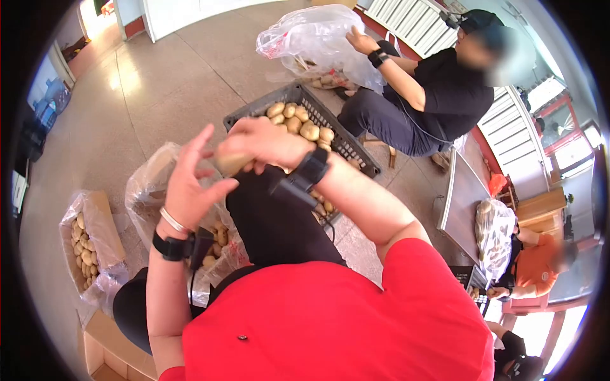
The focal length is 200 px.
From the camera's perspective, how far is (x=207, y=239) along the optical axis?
265 millimetres

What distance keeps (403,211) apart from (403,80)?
0.442 metres

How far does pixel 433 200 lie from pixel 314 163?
113.9 centimetres

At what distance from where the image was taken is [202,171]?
0.987ft

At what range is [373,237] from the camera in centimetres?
30.1

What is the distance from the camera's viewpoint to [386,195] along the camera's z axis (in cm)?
28.3

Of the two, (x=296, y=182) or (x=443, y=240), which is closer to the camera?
(x=296, y=182)

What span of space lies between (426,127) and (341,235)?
59.5cm

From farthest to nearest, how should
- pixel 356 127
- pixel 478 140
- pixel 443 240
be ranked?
pixel 478 140 → pixel 443 240 → pixel 356 127

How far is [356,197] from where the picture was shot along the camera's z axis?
27.2 cm

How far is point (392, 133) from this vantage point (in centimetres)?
64.2

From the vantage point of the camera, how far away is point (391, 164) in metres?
1.015

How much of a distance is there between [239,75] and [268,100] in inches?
20.79

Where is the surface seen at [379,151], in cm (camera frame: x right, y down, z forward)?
(39.1, -24.3, 102.6)

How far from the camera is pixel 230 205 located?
39.3 cm

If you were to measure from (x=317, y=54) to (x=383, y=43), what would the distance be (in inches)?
17.95

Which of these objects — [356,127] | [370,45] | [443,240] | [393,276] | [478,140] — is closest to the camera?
[393,276]

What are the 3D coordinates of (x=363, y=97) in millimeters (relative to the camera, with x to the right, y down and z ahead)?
(164, -291, 522)

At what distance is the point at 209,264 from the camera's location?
584mm

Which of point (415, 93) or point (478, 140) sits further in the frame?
point (478, 140)

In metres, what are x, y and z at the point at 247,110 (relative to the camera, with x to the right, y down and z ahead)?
(-0.210, -0.286, 0.599)

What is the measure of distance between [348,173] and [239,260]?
447mm

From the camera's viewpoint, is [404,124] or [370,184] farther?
[404,124]
